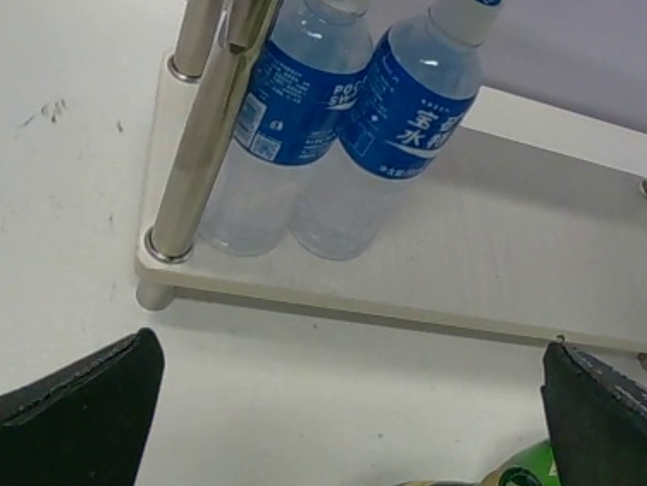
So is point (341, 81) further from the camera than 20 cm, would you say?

yes

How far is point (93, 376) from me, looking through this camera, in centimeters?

12.2

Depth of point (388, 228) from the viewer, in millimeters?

507

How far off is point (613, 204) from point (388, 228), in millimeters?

260

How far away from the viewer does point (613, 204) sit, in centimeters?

62.7

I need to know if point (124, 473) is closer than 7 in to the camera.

yes

